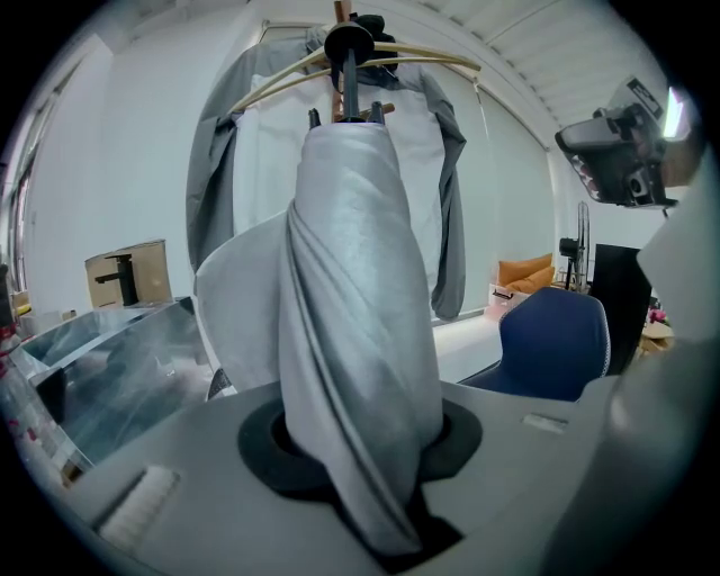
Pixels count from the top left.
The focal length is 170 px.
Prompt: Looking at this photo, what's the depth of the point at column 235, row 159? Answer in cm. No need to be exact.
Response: In this image, the depth of the point at column 235, row 159 is roughly 20 centimetres.

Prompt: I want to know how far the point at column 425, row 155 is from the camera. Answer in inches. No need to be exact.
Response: The z-distance from the camera to the point at column 425, row 155 is 10 inches.

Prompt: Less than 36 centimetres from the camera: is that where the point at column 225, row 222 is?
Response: Yes

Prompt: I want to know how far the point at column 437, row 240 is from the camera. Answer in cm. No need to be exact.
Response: From the viewpoint of this photo, the point at column 437, row 240 is 33 centimetres away.

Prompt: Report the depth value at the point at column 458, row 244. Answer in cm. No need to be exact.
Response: Looking through the camera, the point at column 458, row 244 is about 33 centimetres away.

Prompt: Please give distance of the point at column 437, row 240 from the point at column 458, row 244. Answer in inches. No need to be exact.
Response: distance from the point at column 437, row 240 to the point at column 458, row 244 is roughly 2 inches

